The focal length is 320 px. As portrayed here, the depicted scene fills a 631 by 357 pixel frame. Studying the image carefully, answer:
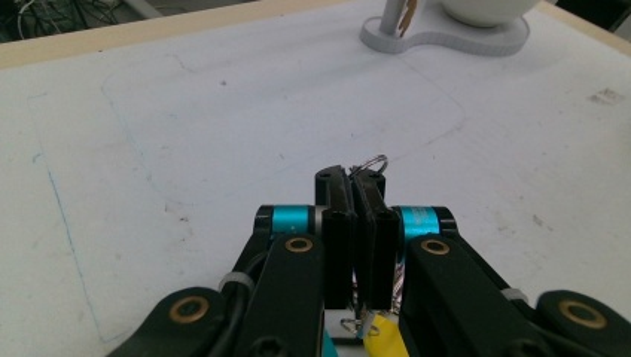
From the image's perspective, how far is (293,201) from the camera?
22.4 cm

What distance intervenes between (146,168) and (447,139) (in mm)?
245

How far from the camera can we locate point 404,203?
23.5 cm

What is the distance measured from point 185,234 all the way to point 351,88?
0.204 m

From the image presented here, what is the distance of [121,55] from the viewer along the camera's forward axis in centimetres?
30.0

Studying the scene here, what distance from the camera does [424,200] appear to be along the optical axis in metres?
0.239

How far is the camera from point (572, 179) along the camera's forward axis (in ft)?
0.904

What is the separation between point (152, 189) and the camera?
21.5cm

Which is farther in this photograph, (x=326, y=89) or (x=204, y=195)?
(x=326, y=89)

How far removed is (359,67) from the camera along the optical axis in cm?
33.8

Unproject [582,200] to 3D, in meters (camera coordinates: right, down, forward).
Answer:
(0.220, 0.019, 0.261)

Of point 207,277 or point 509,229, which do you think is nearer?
point 207,277

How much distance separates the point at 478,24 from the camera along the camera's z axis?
0.396 meters

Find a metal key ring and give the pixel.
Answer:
(369, 162)

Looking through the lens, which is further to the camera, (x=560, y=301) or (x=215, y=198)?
(x=215, y=198)

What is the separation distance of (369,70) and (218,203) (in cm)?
21.5

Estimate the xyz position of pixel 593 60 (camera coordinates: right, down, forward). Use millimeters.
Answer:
(370, -155, 424)

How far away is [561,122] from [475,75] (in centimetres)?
9.9
